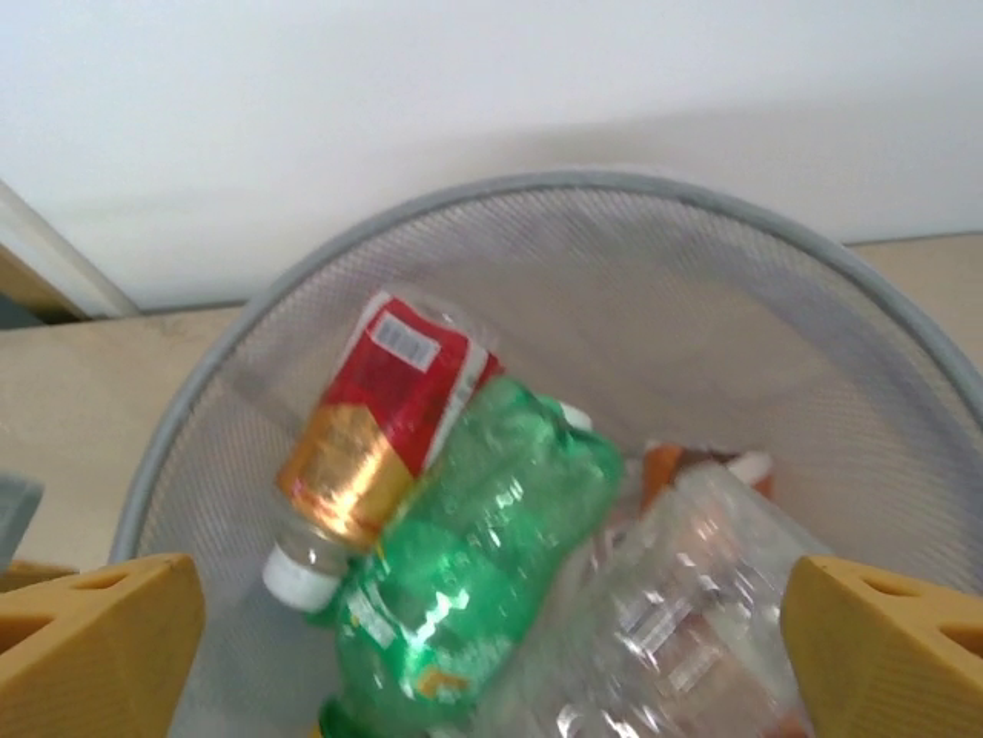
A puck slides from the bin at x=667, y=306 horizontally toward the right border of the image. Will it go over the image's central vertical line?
no
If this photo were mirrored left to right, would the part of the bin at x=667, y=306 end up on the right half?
no
